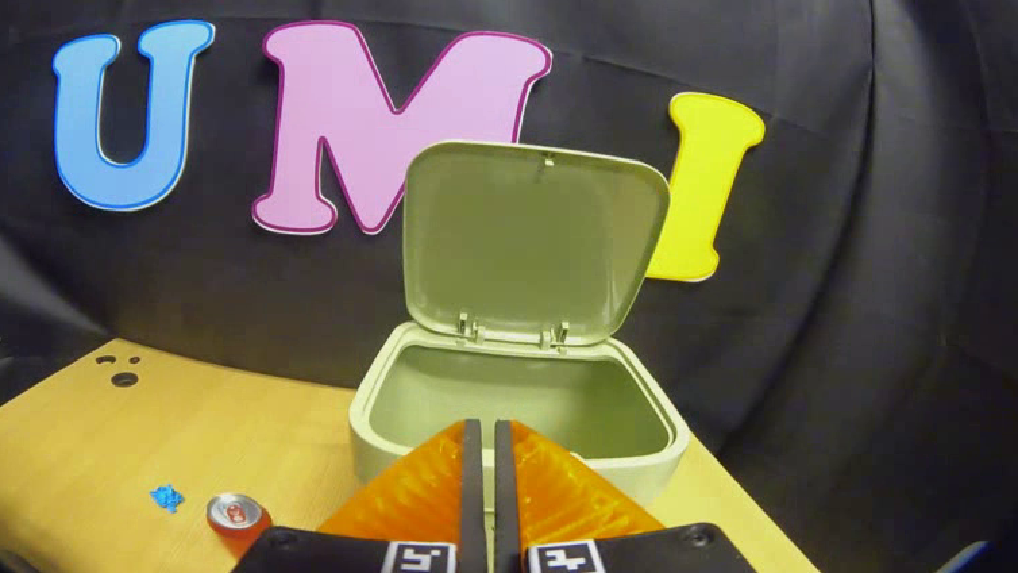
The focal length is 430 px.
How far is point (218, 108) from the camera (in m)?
0.450
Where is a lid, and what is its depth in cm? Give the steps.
Position in the image: (533, 218)
Opposite edges: (404, 232), (651, 255)
Span in pixels = √((651 − 404)² + (255 − 232)²) = 248 px
Actual span ≈ 18.6 cm
Distance = focal length × actual span ÷ span in pixels = 430 × 18.6 ÷ 248 = 32.3 cm
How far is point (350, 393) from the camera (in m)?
0.666
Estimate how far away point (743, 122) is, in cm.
47.9
